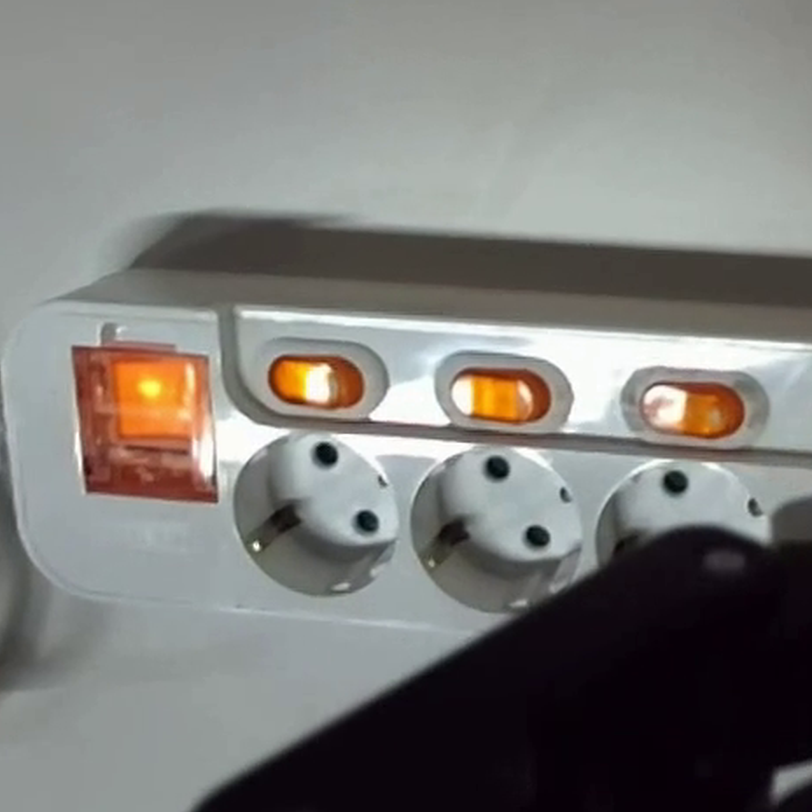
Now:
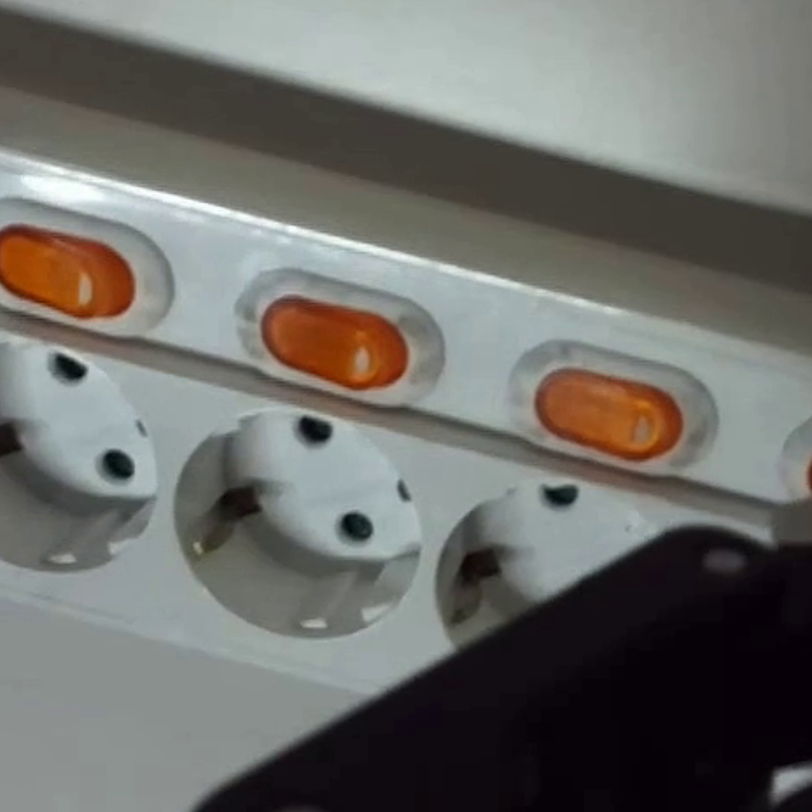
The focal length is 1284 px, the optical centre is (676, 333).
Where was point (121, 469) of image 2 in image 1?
[539, 539]
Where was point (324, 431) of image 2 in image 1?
[682, 482]
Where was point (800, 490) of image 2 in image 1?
out of view
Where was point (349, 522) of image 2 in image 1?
hidden
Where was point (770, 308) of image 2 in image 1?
out of view
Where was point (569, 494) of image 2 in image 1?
out of view
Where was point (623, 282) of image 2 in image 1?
out of view
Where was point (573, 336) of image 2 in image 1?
out of view
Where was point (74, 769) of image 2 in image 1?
hidden
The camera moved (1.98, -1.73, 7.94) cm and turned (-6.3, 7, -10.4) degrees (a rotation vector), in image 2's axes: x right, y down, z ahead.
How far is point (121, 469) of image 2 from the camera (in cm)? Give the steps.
Match in image 1: (539, 539)
Lens distortion: small
Corrected for the turn = (539, 539) rotated by (6.3, -7, 10.4) degrees = (358, 357)
Shift in x = 358 − 121 = 237 px
Pixels from centre = 358 − 676 = -318 px
Depth = (focal length × move right − pixels from centre × move ahead) ÷ shift = (1284 × 1.98 − (-318) × 7.94) ÷ 237 = (2542.32 − (-2524.92)) ÷ 237 = 5067.24 ÷ 237 = 21.4 cm
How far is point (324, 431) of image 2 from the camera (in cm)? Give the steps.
Match in image 1: (682, 482)
Lens distortion: small
Corrected for the turn = (682, 482) rotated by (6.3, -7, 10.4) degrees = (511, 326)
Shift in x = 511 − 324 = 187 px
Pixels from centre = 511 − 676 = -165 px
Depth = (focal length × move right − pixels from centre × move ahead) ÷ shift = (1284 × 1.98 − (-165) × 7.94) ÷ 187 = (2542.32 − (-1310.1)) ÷ 187 = 3852.42 ÷ 187 = 20.6 cm
